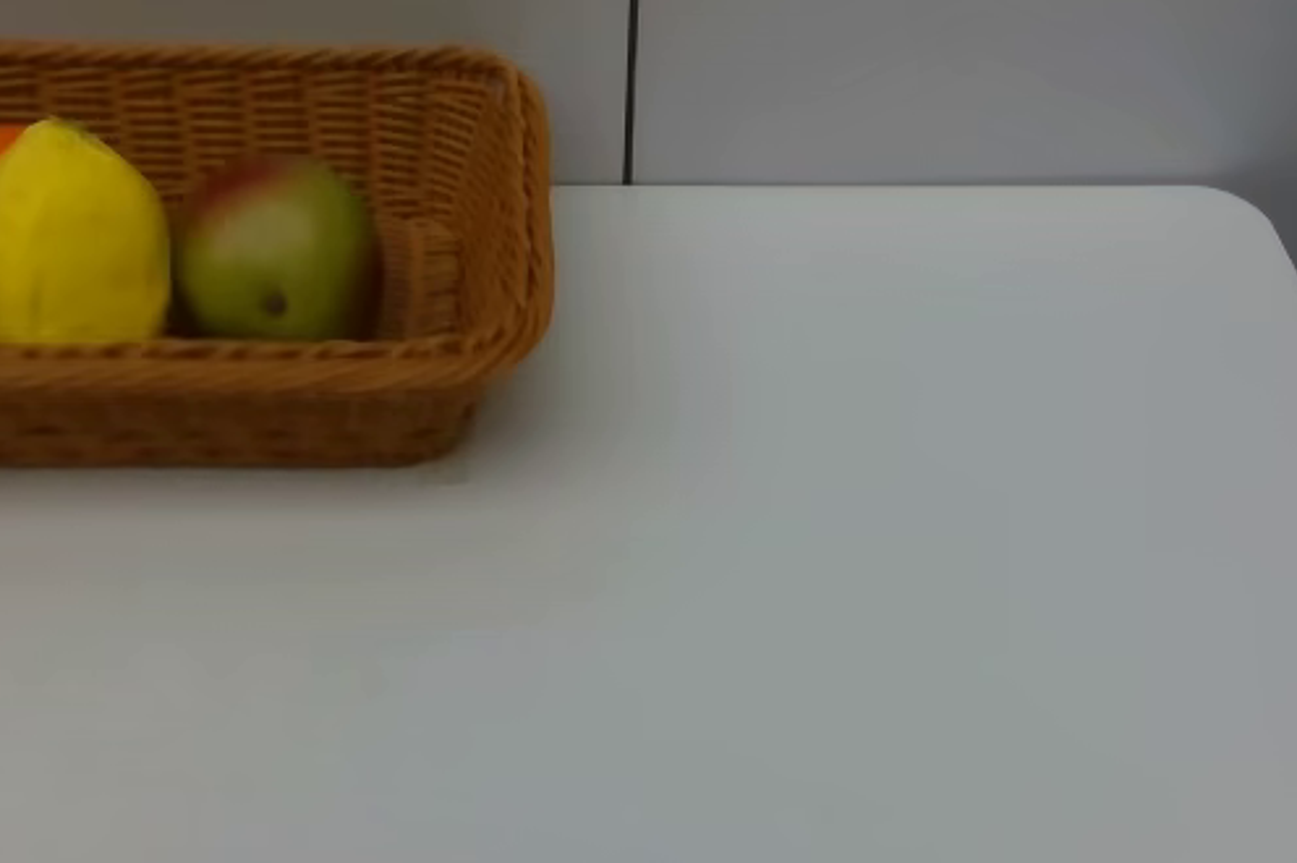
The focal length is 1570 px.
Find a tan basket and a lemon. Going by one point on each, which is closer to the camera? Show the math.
Tan basket: at (437, 129), depth ≈ 63.5 cm
Lemon: at (71, 268), depth ≈ 51.5 cm
Comparison: 51.5 < 63.5
Closer to the camera: lemon
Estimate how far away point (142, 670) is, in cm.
48.7
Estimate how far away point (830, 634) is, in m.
0.508
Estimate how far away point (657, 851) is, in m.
0.448
